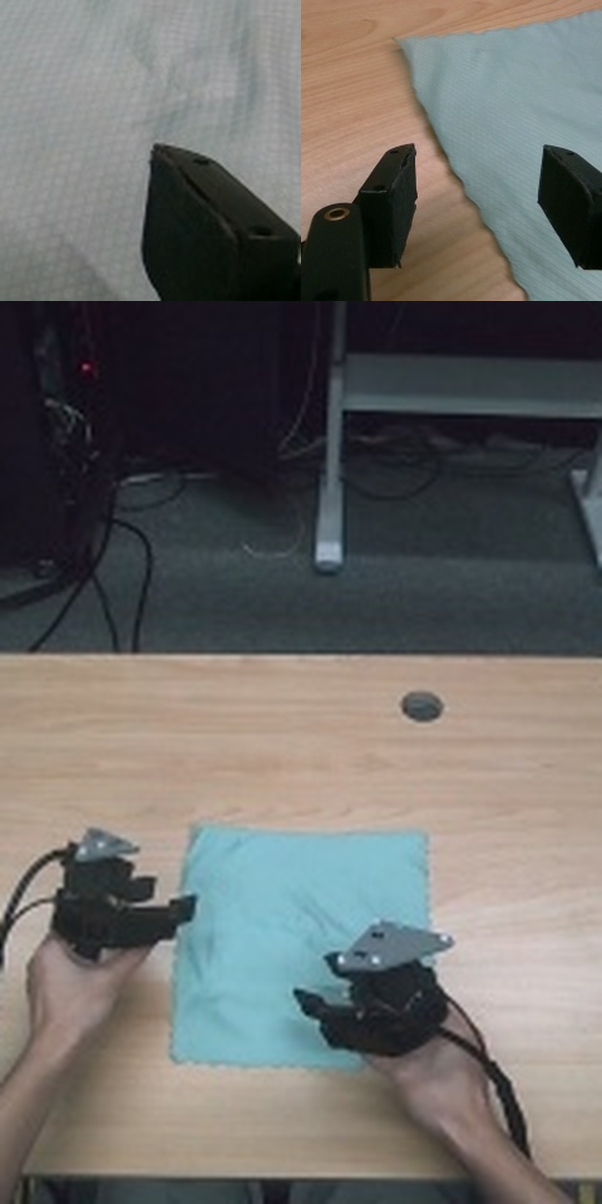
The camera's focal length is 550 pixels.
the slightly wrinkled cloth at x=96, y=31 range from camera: 6.7 inches
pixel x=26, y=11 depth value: 6.7 inches
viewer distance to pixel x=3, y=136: 5.5 inches
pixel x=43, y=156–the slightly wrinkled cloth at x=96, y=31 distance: 1.9 inches
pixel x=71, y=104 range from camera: 5.9 inches
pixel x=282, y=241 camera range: 3.0 inches
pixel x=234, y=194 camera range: 3.4 inches
